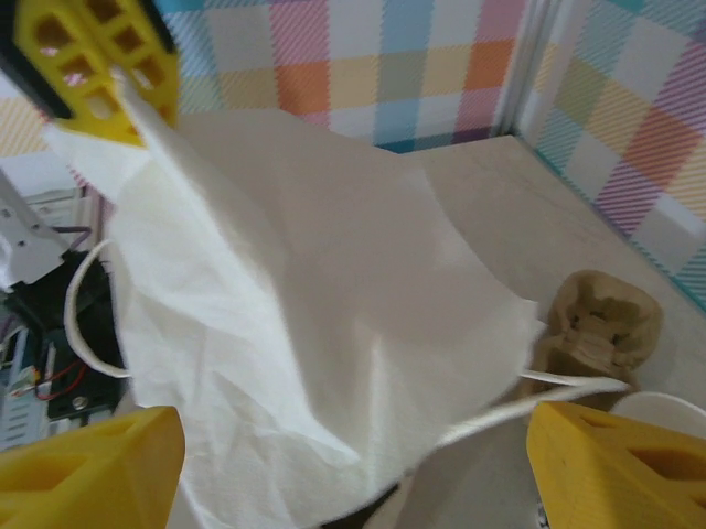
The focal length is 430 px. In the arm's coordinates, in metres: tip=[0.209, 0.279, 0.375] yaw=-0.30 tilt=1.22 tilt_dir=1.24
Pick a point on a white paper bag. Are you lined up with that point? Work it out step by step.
White paper bag: at (305, 302)
Where the gripper would land if lowered straight down: (340, 521)
Gap right in the picture ≈ -0.015 m
Gap up in the picture ≈ 0.061 m
Picture right, in the arm's axes = (cos(yaw), sin(yaw)) = (cos(-0.30), sin(-0.30)) = (0.955, -0.296)
Picture up, in the arm's axes = (-sin(yaw), cos(yaw)) = (0.296, 0.955)
Move = gap right · picture right + gap up · picture up = -0.015 · (0.955, -0.296) + 0.061 · (0.296, 0.955) = (0.004, 0.063) m
New position = tip + move = (0.209, 0.279) + (0.004, 0.063) = (0.213, 0.342) m
Distance to move = √(0.004² + 0.063²) = 0.063 m
Lined up (within 0.02 m)? 0.063 ≥ 0.02, so no
